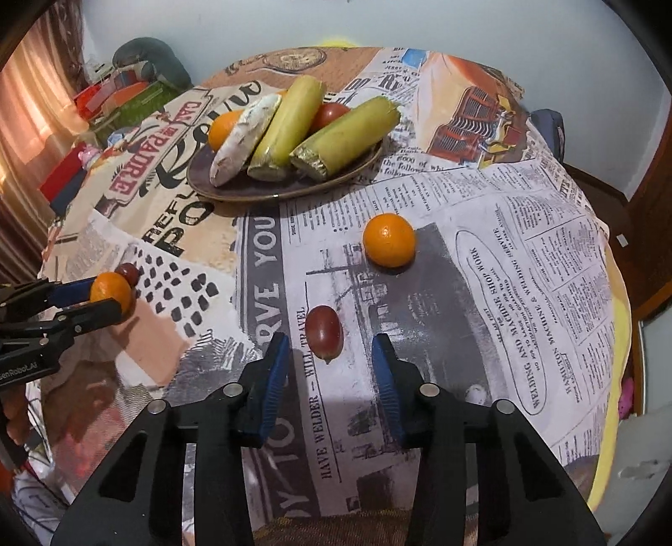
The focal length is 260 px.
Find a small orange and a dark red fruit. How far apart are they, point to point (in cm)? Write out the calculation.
Small orange: pixel (388, 240), depth ~ 14.8 cm
Dark red fruit: pixel (323, 325), depth ~ 13.4 cm
Gap in the image plane ~ 6.0 cm
Depth gap = 14.8 - 13.4 = 1.4 cm
Total distance = sqrt(gap in the image plane**2 + depth gap**2) = sqrt(6.0**2 + 1.4**2) = 6.2 cm
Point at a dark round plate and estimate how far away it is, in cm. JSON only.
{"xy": [241, 188], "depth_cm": 20.2}
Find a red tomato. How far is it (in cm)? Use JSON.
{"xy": [330, 112], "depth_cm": 20.5}
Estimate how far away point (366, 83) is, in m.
0.327
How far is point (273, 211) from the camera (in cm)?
19.3
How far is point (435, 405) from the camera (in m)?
0.068
